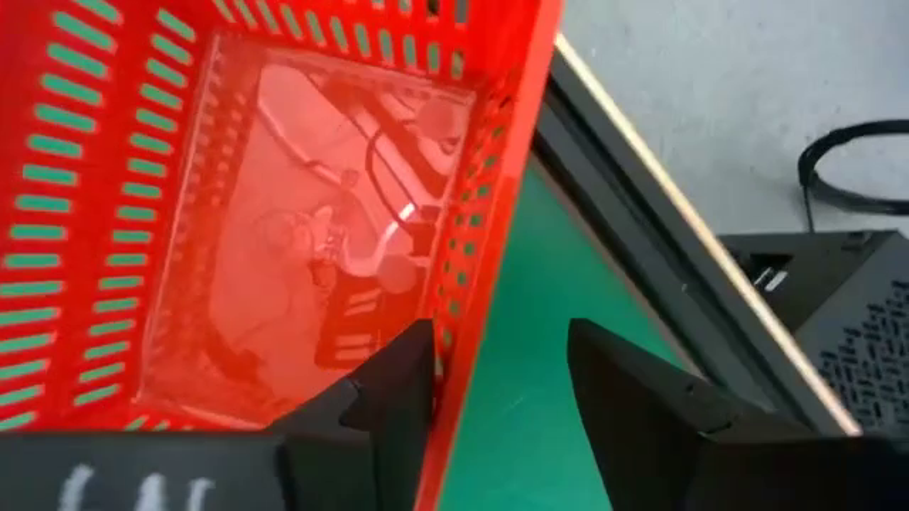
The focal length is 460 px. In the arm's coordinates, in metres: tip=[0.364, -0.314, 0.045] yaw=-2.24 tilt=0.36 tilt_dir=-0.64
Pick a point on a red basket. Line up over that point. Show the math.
Red basket: at (263, 148)
Where the gripper would land: (493, 321)
Offset right in the image ≈ -0.071 m
Offset up in the image ≈ 0.053 m
Image right, in the arm's axes = (cos(yaw), sin(yaw)) = (cos(-2.24), sin(-2.24)) = (-0.620, -0.784)
Image up, in the arm's axes = (-sin(yaw), cos(yaw)) = (0.784, -0.620)
Move = offset right × image right + offset up × image up = -0.071 × (-0.620, -0.784) + 0.053 × (0.784, -0.620) = (0.086, 0.023) m
Target = tip + move = (0.364, -0.314) + (0.086, 0.023) = (0.450, -0.291) m
Length of the move = √(0.086² + 0.023²) = 0.089 m
Lined up before moving (within 0.02 m)? 0.089 ≥ 0.02, so no
